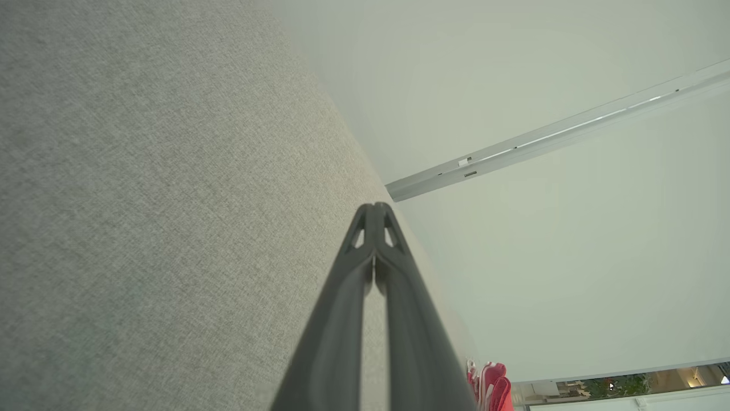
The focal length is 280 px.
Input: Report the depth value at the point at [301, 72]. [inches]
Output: 14 in
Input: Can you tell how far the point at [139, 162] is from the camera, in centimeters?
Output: 15 cm
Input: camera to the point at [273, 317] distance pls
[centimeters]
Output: 19 cm
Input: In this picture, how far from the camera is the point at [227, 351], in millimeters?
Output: 161 mm
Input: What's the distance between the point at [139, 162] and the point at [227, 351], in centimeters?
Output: 12 cm
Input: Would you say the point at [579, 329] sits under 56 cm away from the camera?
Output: no
